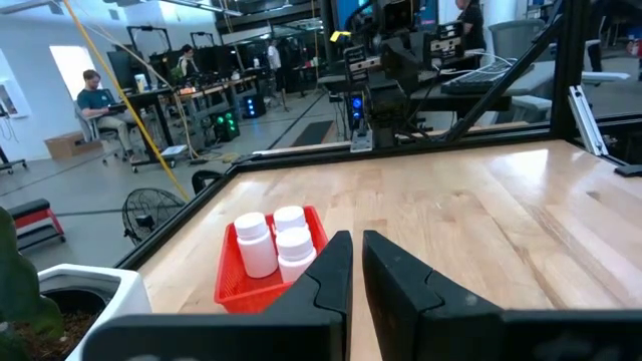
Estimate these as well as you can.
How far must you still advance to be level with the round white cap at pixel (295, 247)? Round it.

About 18 centimetres

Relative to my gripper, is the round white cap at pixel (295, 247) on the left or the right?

Left

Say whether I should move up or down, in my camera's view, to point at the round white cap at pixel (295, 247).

Down

